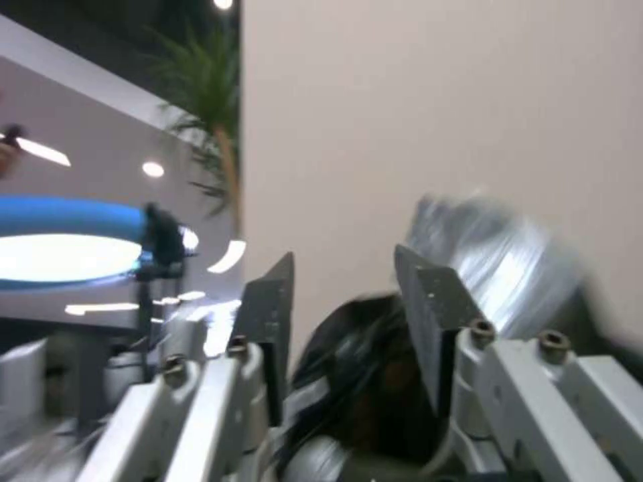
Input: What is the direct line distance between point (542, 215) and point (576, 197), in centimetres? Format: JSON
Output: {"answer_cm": 3.2}
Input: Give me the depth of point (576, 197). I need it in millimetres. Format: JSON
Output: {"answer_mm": 325}
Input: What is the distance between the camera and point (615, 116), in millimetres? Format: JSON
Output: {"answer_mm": 310}
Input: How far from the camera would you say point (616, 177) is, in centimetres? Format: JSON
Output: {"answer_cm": 30.4}
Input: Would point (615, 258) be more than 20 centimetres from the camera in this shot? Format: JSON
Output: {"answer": true}
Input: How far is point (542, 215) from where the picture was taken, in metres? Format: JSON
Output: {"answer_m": 0.347}
